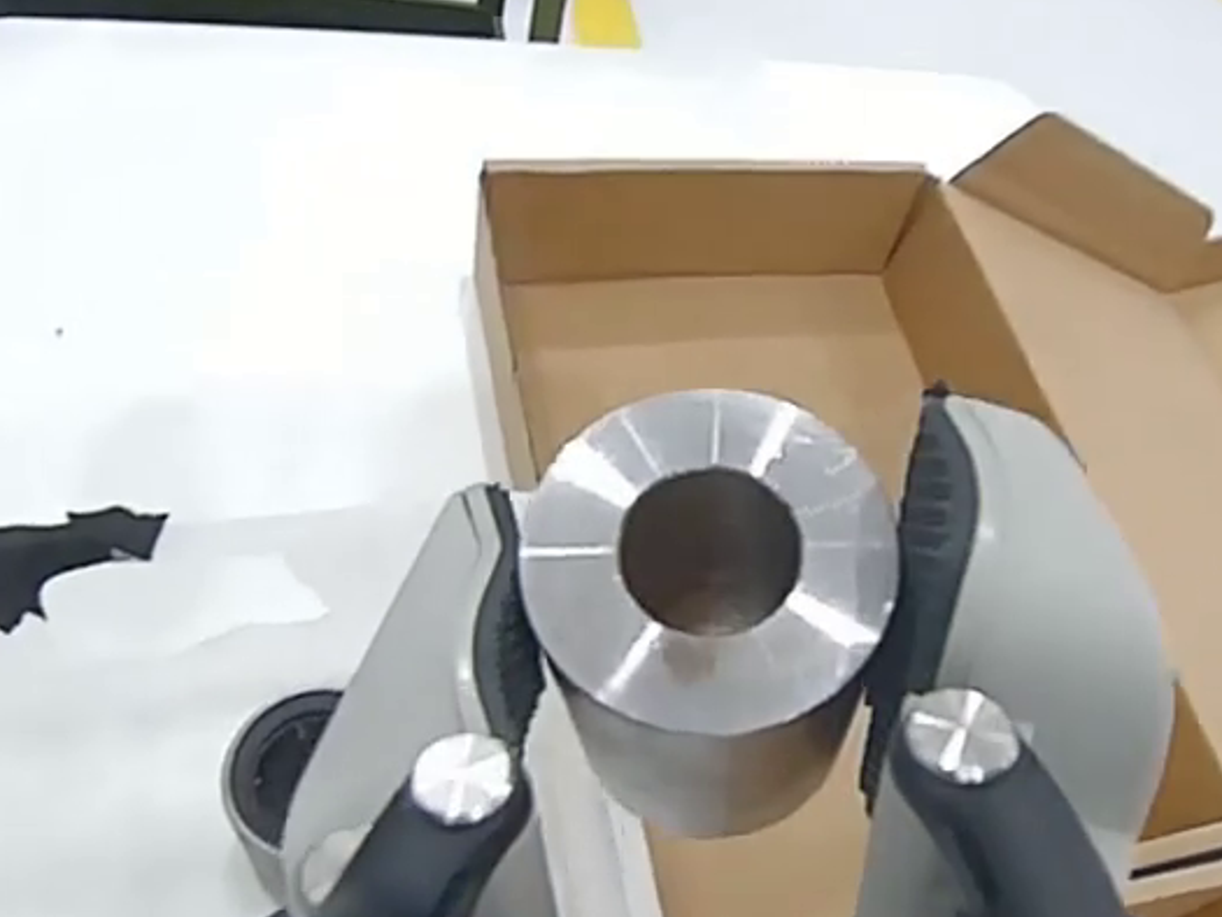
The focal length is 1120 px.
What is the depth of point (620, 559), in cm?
11.4
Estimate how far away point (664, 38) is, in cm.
162.4
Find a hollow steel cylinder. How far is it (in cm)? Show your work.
Pixel: (713, 708)
Edges: (557, 676), (894, 529)
Size in pixels = √((894 - 557)² + (676 - 529)²) = 368 px
True size ≈ 3.7 cm
Depth = focal length × true size / size in pixels = 1120 × 3.7 / 368 = 11.3 cm
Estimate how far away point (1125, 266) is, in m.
0.599
